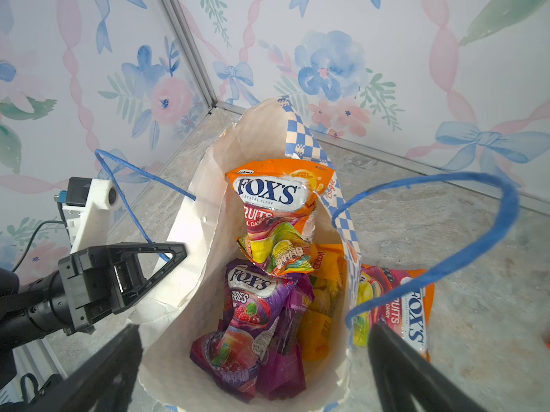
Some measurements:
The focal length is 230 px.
**Estimate how far from the lens the surface at (466, 311) is. Tell me briefly.**
Its depth is about 39.1 centimeters.

**From where the camera sits, does the surface at (349, 96) lie nearer than the surface at (217, 163)? (yes/no)**
no

**does the camera sit more than 10 centimeters from the surface at (62, 195)
(yes/no)**
yes

